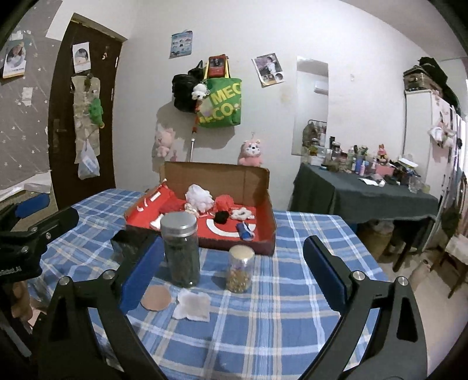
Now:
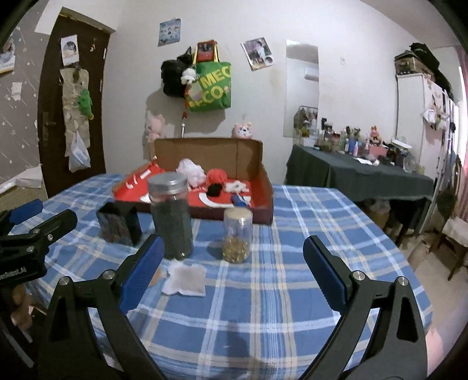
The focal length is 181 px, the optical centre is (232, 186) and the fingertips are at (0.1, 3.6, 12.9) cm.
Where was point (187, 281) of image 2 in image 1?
[194, 308]
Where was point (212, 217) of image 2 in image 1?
[218, 247]
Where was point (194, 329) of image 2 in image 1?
[198, 349]
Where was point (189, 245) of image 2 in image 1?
[196, 275]
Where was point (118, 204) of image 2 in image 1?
[130, 233]
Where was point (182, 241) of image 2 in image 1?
[190, 273]
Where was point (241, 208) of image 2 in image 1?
[245, 246]
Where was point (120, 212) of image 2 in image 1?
[134, 242]
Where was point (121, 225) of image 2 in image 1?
[134, 254]
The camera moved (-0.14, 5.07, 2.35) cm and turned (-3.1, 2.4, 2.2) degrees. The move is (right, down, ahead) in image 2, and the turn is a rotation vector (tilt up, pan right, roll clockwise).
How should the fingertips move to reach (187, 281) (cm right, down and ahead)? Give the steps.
In image 1: (194, 308)
Lens distortion: too large to triangulate
Depth ~ 21.0 cm
Right of the camera ~ -6.0 cm
Down from the camera ~ 12.6 cm
From the fingertips = (right, down, depth) - fingertips = (-6.0, 12.6, 21.0) - (0.1, 3.6, 12.9) = (-6.1, 9.0, 8.1) cm
Between the fingers? no
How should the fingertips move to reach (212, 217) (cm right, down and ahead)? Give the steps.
In image 1: (218, 247)
Lens distortion: too large to triangulate
Depth ~ 35.0 cm
Right of the camera = (x - centre x) * depth / focal length = (212 - 232) * 35.0 / 181 = -3.9 cm
Down from the camera = (y - centre y) * depth / focal length = (217 - 186) * 35.0 / 181 = 6.0 cm
From the fingertips = (right, down, depth) - fingertips = (-3.9, 6.0, 35.0) - (0.1, 3.6, 12.9) = (-4.0, 2.4, 22.1) cm
Between the fingers? no
